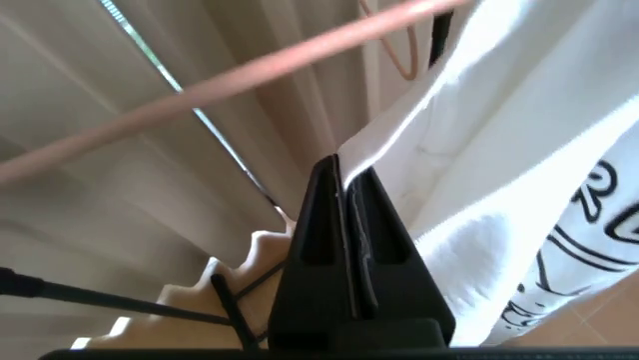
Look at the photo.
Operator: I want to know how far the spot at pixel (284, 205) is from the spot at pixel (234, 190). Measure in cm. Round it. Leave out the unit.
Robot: 22
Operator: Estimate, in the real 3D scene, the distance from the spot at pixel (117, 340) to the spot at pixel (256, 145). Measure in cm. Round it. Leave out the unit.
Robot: 97
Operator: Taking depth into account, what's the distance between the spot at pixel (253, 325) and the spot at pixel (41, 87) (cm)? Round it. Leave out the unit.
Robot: 93
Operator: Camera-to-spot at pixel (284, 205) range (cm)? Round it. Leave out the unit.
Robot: 111
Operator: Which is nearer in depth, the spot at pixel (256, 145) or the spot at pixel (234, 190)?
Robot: spot at pixel (256, 145)
